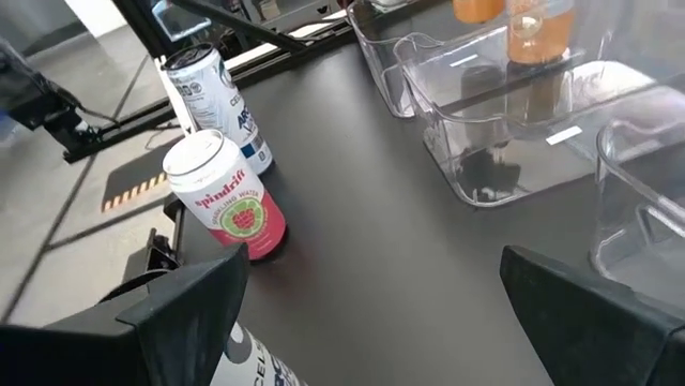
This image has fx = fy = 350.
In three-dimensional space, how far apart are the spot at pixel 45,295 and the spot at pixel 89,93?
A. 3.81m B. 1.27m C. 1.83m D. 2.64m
D
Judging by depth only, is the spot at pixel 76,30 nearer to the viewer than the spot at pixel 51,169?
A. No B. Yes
A
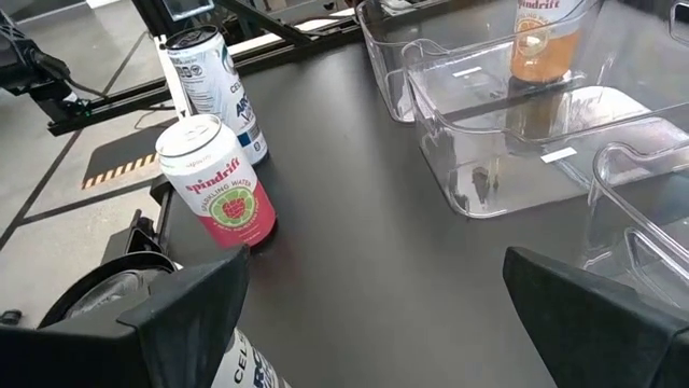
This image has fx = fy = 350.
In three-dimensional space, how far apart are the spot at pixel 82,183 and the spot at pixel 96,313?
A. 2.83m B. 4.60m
A
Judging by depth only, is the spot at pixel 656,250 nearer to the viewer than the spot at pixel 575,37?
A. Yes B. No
A
